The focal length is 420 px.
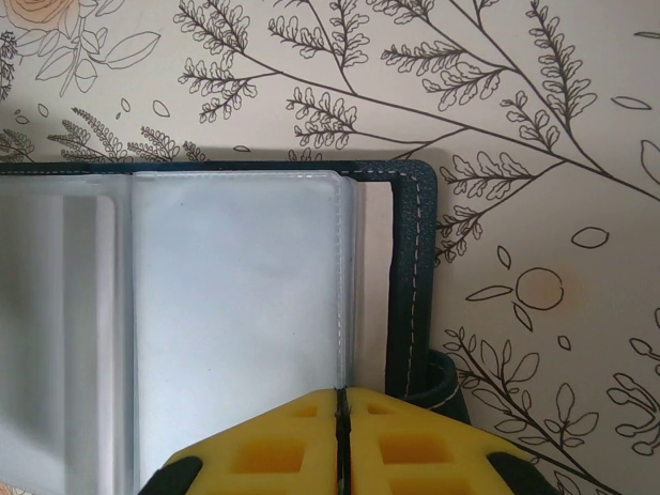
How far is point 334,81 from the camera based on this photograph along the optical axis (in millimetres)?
99

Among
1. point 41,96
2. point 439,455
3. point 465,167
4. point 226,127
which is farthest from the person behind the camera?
point 41,96

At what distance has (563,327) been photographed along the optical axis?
0.083 metres

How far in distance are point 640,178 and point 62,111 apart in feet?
0.509

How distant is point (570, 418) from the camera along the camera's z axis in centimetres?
8.3

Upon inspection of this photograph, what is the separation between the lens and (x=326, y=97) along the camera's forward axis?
0.099m

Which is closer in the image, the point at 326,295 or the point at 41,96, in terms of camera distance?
the point at 326,295

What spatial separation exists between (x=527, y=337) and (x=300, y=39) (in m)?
0.086

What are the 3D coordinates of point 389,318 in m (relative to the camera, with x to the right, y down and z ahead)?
(0.013, 0.015, 0.090)

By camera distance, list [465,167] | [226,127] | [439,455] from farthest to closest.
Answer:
[226,127], [465,167], [439,455]

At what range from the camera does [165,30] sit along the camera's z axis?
11.6 cm

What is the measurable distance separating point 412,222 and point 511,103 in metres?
0.032

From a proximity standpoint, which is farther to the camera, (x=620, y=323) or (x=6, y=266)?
(x=6, y=266)

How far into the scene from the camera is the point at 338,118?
0.323 feet

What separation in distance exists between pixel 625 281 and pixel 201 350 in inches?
3.69

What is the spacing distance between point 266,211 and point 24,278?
0.084 m

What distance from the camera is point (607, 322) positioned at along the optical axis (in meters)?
0.080

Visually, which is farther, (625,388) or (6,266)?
(6,266)

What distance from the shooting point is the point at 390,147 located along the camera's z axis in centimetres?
9.4

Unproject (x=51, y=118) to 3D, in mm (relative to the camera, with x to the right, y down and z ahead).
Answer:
(-88, -41, 133)

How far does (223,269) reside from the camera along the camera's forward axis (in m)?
0.100

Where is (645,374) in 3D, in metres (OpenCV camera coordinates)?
(0.061, 0.024, 0.078)

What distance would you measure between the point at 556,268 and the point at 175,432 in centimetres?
9.9
